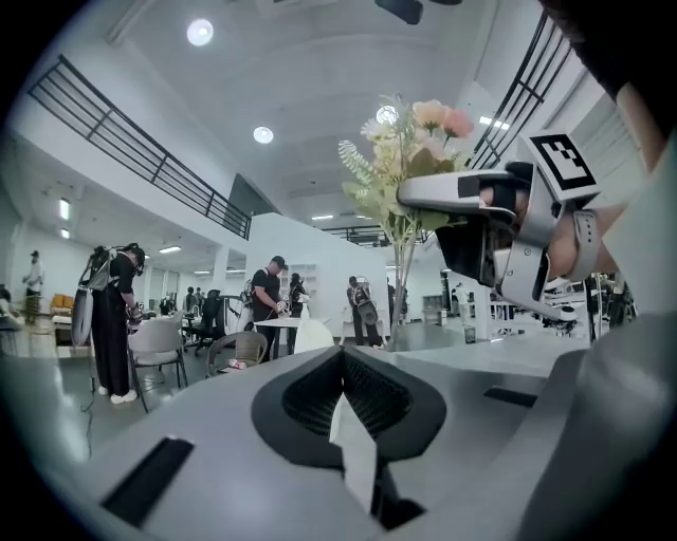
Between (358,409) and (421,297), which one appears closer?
(358,409)

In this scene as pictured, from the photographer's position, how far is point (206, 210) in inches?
105.54

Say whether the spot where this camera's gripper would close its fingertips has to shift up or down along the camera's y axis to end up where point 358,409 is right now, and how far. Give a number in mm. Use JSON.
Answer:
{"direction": "down", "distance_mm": 37}

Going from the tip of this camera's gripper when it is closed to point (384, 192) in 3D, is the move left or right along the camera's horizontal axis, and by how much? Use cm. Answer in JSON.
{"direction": "right", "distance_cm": 3.7}

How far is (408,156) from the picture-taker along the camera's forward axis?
0.13 m

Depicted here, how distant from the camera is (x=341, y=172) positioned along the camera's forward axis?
4768 mm

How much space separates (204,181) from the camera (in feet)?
8.36

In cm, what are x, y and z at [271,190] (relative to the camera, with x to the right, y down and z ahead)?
(-228.4, -267.8, 477.6)

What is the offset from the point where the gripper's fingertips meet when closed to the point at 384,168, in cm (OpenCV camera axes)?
(3.9, -16.1, 3.8)

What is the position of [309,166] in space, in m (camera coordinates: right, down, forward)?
(-0.942, -3.253, 4.412)

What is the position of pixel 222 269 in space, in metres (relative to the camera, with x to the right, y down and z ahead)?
(-2.580, -0.013, 3.065)

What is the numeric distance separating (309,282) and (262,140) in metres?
3.57

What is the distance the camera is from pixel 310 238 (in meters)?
3.64

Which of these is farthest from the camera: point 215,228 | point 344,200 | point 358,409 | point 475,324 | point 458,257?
point 344,200

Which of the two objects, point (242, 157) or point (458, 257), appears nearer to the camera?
point (458, 257)

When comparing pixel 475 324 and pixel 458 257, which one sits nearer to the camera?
pixel 458 257

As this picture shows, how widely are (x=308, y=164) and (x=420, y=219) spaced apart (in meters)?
5.39

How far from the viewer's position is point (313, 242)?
361.8 cm

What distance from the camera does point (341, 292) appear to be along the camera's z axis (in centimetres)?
330.6

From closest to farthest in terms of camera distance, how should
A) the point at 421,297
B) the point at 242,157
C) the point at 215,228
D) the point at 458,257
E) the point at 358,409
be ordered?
the point at 358,409 < the point at 458,257 < the point at 215,228 < the point at 242,157 < the point at 421,297

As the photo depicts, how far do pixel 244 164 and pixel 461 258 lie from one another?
17.703 ft

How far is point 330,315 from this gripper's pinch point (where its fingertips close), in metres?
3.23

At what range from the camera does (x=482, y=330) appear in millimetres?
2282

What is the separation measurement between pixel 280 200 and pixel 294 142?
7.284 ft

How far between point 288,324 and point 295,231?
2732mm

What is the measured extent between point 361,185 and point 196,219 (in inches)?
145.46

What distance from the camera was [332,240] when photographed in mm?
3609
